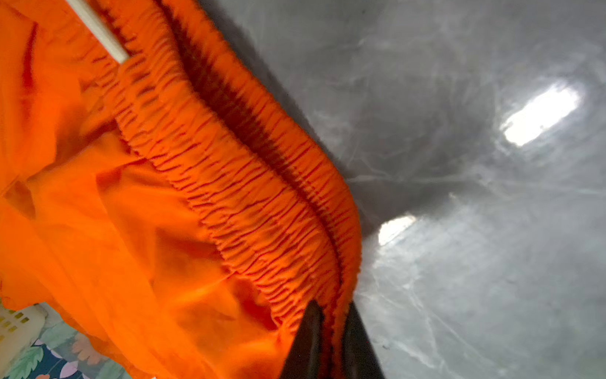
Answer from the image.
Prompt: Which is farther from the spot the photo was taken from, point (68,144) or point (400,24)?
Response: point (68,144)

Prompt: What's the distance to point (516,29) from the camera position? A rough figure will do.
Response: 2 inches

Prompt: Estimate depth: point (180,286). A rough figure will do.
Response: 6 inches

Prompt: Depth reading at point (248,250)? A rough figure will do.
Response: 4 inches

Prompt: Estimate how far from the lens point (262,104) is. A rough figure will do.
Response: 4 inches

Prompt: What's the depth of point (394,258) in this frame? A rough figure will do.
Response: 4 inches

